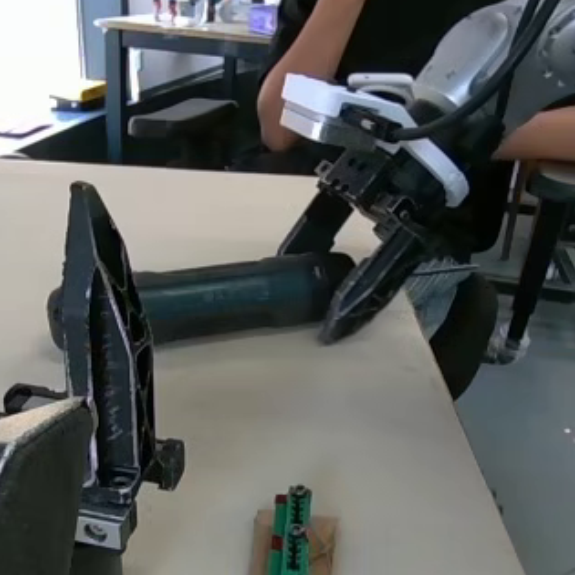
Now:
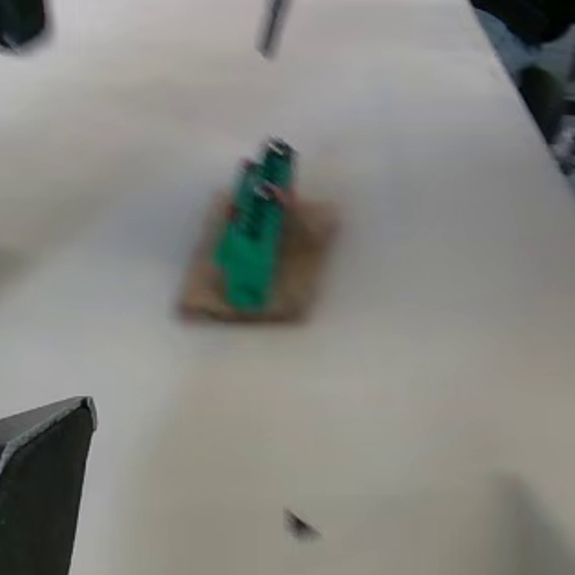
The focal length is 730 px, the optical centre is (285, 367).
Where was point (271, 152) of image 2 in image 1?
[295, 494]
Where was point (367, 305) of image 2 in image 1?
out of view
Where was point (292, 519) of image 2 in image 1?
out of view
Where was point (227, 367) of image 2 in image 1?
out of view
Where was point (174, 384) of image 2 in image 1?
out of view
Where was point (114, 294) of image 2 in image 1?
out of view
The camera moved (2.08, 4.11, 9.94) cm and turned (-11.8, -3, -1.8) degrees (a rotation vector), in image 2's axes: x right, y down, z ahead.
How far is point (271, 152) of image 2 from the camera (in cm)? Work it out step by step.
Same point in image 1: (295, 494)
Lens distortion: small
Without the rotation = (295, 494) rotated by (11.8, 3, 1.8) degrees = (331, 343)
Disparity in y = 343 − 152 = 191 px
Pixels from centre = 343 − 367 = -24 px
Depth = (focal length × move down − pixels from centre × move ahead) / disparity = (730 × 4.11 − (-24) × 9.94) / 191 = (3000.3 − (-238.56)) / 191 = 3238.86 / 191 = 17.0 cm
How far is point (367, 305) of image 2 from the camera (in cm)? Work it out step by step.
Same point in image 1: out of view, so can't triangulate
Depth ≈ 15.3 cm
